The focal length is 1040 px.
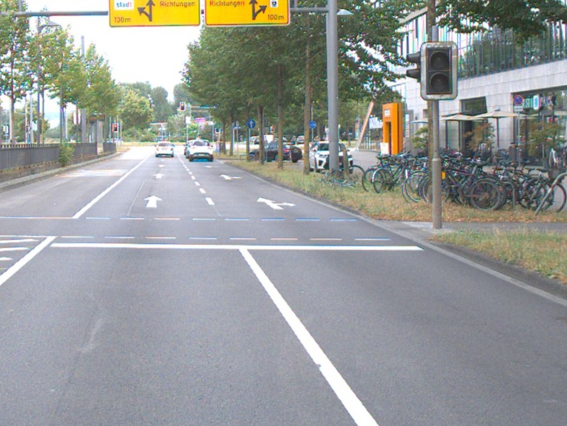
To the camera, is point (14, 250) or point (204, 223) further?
point (204, 223)

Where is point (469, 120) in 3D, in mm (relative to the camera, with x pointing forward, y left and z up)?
(67632, -11871, 5660)

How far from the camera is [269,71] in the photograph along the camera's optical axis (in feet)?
172

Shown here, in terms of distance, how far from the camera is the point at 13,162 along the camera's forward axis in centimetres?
3695

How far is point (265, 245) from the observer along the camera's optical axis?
15.6m

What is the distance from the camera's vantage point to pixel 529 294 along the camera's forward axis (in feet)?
36.7

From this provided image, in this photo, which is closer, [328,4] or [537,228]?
[537,228]

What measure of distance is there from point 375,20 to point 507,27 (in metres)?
20.0

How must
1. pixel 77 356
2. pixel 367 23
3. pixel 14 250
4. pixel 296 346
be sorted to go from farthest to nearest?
pixel 367 23, pixel 14 250, pixel 296 346, pixel 77 356

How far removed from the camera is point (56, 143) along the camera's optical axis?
51.7m

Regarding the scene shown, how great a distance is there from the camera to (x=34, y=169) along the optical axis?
137ft

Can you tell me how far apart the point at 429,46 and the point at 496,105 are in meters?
42.2

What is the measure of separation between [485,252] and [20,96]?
30.6 metres

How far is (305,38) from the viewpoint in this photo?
140 feet

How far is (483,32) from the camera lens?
2394cm

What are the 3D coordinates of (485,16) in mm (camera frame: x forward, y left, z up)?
(22935, -4386, 4096)

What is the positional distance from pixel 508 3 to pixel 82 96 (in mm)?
53522

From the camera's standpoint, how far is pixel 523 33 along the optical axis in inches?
874

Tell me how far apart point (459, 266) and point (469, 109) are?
173 ft

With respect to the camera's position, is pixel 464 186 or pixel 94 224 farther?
pixel 464 186

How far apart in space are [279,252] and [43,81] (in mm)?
38603

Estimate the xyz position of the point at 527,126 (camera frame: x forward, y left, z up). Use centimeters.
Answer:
(5563, -1270, 435)

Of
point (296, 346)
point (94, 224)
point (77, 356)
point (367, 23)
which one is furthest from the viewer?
point (367, 23)
